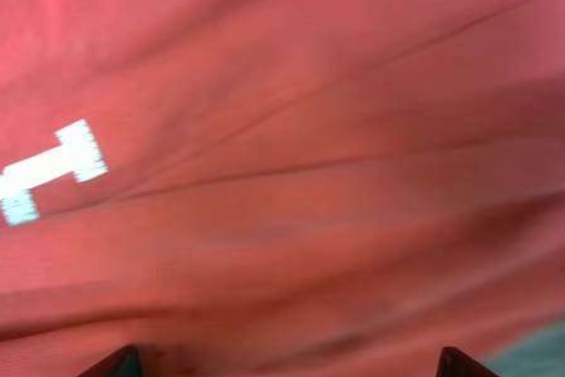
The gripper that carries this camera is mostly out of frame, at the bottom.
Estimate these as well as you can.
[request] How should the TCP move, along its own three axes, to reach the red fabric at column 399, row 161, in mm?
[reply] right: 32 / up: 36 / forward: 46
